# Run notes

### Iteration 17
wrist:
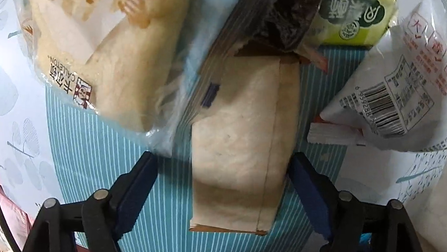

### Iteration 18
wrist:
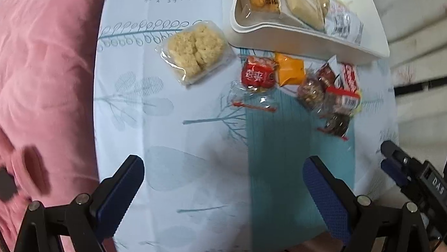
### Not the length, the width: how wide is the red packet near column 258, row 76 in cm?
5

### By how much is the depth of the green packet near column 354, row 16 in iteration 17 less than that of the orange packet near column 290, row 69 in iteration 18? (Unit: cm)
21

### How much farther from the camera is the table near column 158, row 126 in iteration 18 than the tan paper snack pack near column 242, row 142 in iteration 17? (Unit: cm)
15

